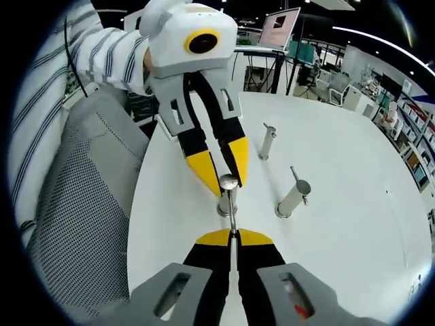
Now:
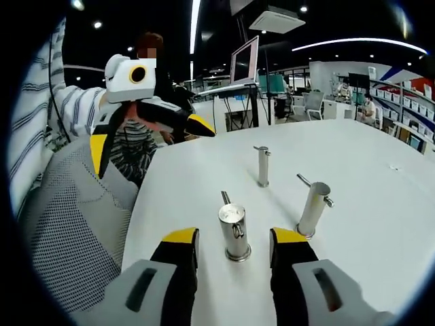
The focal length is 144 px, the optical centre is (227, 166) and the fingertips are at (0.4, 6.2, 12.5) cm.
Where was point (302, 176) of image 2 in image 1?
[293, 169]
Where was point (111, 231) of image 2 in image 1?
[121, 181]
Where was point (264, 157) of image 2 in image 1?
[270, 137]
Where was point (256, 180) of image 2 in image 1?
[258, 151]
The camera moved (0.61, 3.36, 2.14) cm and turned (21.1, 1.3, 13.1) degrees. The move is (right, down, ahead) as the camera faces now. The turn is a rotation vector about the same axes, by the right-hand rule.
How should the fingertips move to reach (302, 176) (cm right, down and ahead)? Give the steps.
Match in image 1: (293, 169)
Lens distortion: too large to triangulate
Depth by eye ≈ 13.6 cm
Right of the camera ≈ 7.8 cm
Down from the camera ≈ 1.1 cm
Offset = (right, down, depth) − fingertips = (7.8, 1.1, 13.6) − (0.4, 6.2, 12.5) = (7.4, -5.1, 1.1) cm
Between the fingers? no
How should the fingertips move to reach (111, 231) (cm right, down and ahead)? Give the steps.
Match in image 1: (121, 181)
Lens distortion: too large to triangulate
Depth by eye ≈ 14.7 cm
Right of the camera ≈ -17.5 cm
Down from the camera ≈ 9.8 cm
Offset = (right, down, depth) − fingertips = (-17.5, 9.8, 14.7) − (0.4, 6.2, 12.5) = (-17.9, 3.6, 2.2) cm
Between the fingers? no
